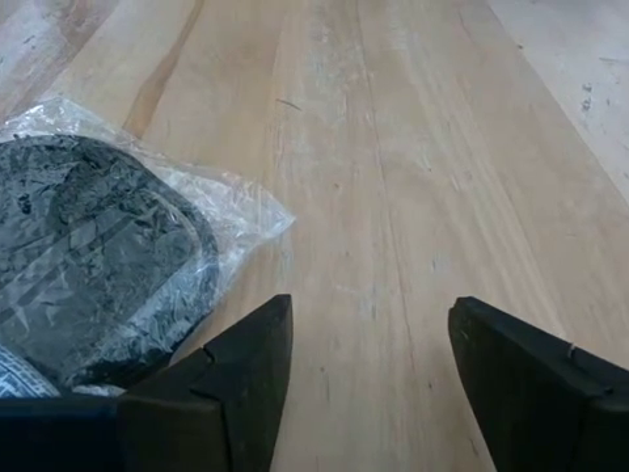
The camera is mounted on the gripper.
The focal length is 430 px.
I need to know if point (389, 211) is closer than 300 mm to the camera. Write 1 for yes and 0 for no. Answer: 1
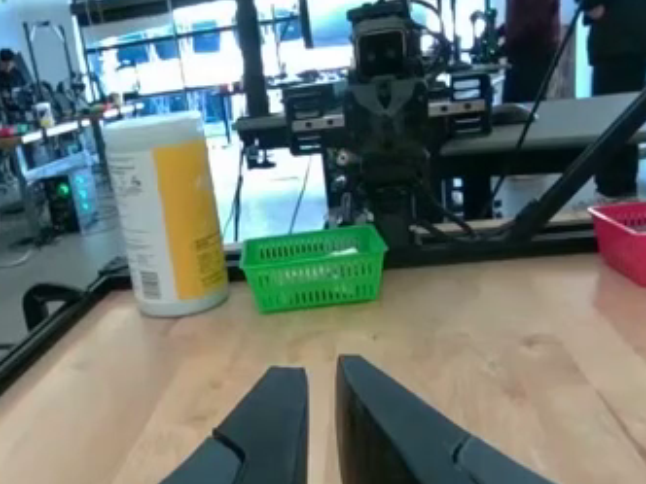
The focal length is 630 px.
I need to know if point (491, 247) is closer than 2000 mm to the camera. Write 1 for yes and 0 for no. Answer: 1
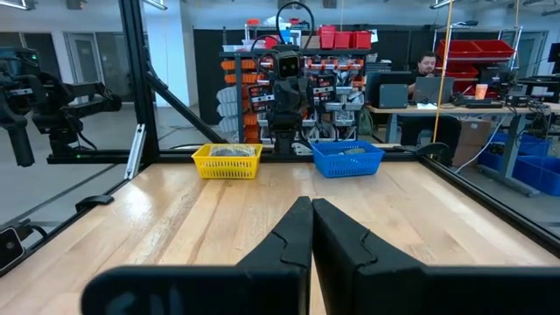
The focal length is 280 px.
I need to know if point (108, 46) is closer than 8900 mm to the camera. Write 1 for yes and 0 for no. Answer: 1
